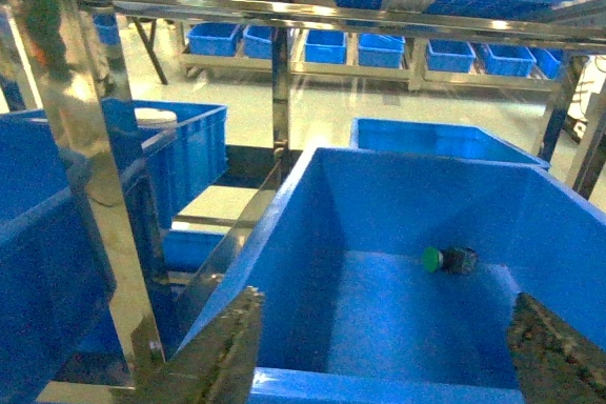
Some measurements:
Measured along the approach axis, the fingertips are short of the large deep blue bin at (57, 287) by 0.232 m.
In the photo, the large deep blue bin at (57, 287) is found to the left of the gripper.
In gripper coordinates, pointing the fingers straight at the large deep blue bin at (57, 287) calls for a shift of 0.285 m to the left and 0.196 m down.
